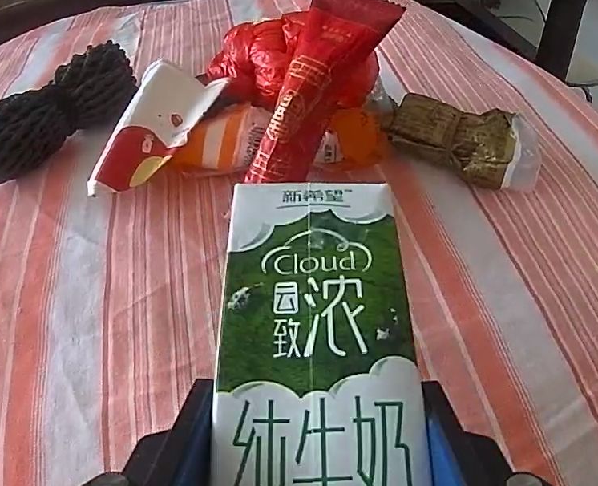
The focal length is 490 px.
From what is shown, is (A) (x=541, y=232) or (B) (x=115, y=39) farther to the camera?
(B) (x=115, y=39)

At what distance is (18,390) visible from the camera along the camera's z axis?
17.7 centimetres

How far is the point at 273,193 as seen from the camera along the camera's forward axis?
0.139 metres

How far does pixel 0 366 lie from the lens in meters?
0.183

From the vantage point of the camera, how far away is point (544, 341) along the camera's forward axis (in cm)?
19.7

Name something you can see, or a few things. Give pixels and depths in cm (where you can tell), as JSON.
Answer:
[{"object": "gold foil wrapper", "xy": [460, 132], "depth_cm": 25.9}, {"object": "black foam net", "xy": [51, 121]}, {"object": "crumpled red plastic bag", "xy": [256, 53], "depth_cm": 24.1}, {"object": "long red sachet", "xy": [315, 83], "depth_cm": 20.4}]

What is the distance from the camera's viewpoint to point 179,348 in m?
0.194

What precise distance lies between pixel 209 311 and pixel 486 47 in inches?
13.01

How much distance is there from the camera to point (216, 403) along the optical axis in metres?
0.102

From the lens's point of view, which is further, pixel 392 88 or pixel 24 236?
pixel 392 88

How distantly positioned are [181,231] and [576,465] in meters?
0.207

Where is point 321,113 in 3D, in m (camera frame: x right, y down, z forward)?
(0.010, -0.058, 0.216)

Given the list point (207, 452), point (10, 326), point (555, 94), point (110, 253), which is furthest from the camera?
point (555, 94)

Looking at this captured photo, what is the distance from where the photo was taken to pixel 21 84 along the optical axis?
13.53 inches

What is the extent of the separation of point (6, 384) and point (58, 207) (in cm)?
10.7

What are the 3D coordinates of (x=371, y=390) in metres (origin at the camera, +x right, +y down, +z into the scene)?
(0.016, 0.032, 0.103)

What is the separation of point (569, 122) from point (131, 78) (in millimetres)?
300

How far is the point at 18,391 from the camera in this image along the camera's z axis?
0.176 meters
